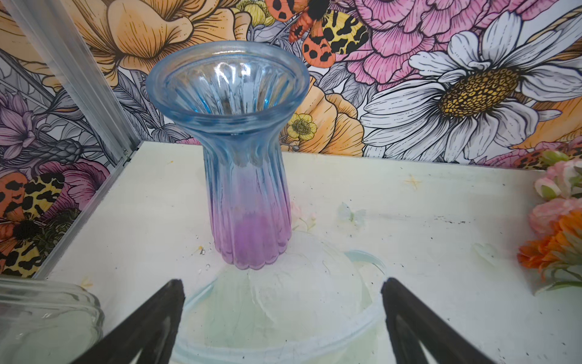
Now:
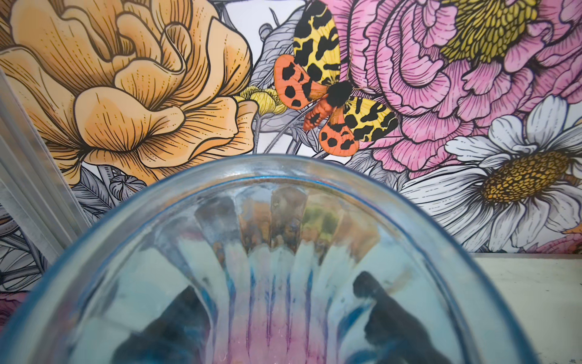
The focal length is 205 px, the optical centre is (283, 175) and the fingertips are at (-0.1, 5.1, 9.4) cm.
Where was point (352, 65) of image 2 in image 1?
out of view
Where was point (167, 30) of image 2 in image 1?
out of view
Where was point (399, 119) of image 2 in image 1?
[370, 32]
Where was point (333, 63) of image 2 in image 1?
out of view
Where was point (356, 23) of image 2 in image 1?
out of view
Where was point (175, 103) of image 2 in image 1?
[184, 14]
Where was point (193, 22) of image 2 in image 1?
out of view
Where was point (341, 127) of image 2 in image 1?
[320, 39]
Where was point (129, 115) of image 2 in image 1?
[149, 24]
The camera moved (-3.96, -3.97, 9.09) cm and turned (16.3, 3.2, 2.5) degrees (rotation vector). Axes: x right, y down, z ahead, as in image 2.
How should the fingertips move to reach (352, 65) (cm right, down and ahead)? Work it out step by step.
In image 1: out of view, so can't triangulate
Estimated depth ~ 21.1 cm
Right of the camera ~ 7.2 cm
Down from the camera ~ -10.6 cm
From the fingertips = (right, down, depth) - fingertips = (7.2, -10.6, 21.1) - (-0.1, 5.1, 9.4) = (7.3, -15.7, 11.7) cm
If I closed now, would that point be between the fingertips? no
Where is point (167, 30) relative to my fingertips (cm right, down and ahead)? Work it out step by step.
In image 1: out of view, so can't triangulate
Estimated depth ~ 19.3 cm
Right of the camera ~ -11.0 cm
Down from the camera ~ -12.8 cm
From the fingertips = (right, down, depth) - fingertips = (-11.0, -12.8, 19.3) - (-0.1, 5.1, 9.4) = (-10.9, -17.9, 9.9) cm
If I closed now, would that point be between the fingertips? no
